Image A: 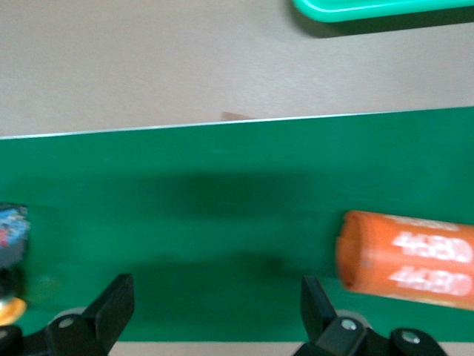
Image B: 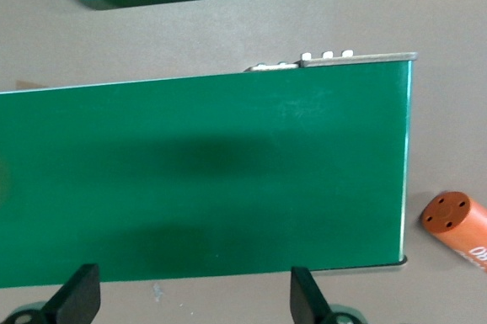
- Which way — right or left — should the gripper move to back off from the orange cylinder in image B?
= left
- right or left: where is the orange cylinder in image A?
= right
